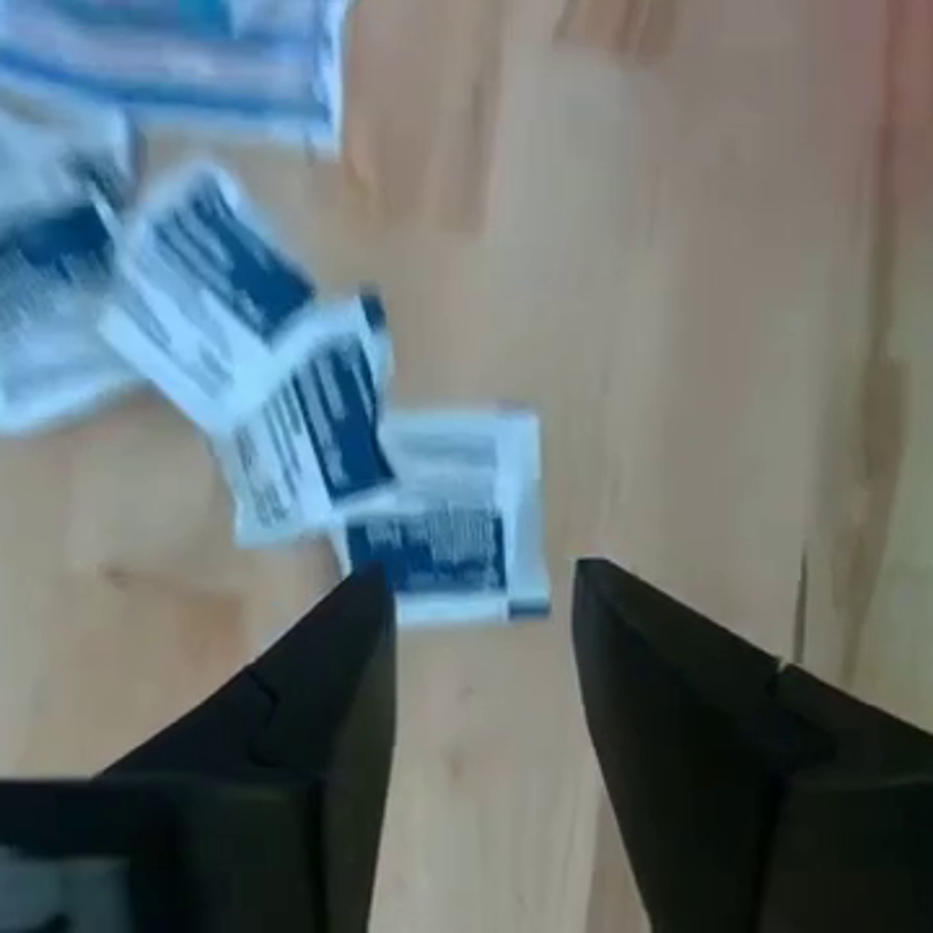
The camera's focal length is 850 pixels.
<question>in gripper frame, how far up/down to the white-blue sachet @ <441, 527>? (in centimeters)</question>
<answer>Go 2.7 cm down.</answer>
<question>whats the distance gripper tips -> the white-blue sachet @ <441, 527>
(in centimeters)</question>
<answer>That's about 9.0 cm.</answer>
